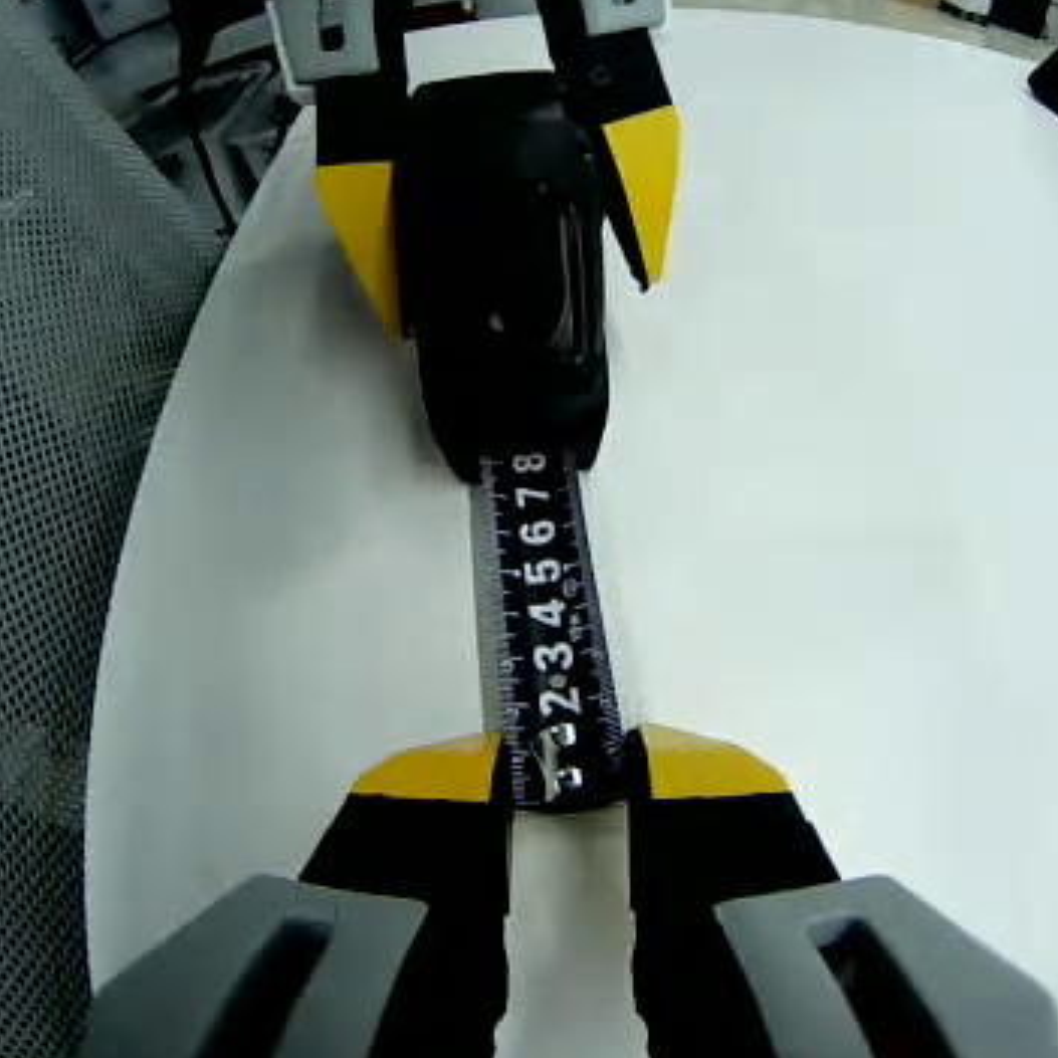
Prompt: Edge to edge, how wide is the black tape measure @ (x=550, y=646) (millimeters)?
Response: 23

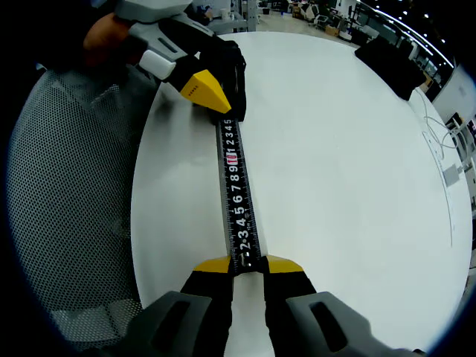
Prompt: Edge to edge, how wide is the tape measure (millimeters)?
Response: 24

